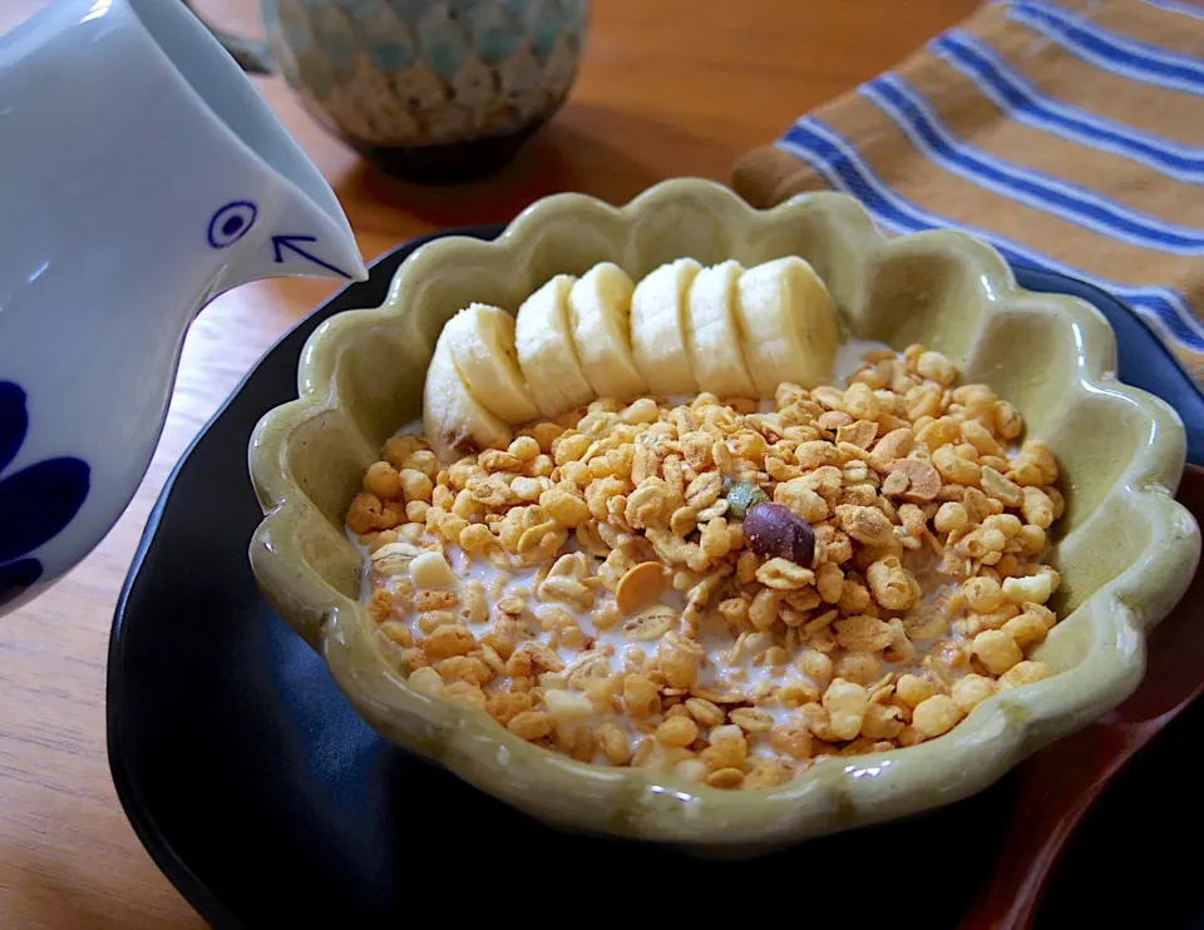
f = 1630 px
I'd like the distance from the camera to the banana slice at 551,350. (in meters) 0.30 meters.
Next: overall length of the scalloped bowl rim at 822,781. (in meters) 0.13 meters.
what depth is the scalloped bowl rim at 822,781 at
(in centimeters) 23 centimeters.
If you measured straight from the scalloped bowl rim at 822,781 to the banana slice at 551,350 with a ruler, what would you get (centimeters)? 10 centimeters.
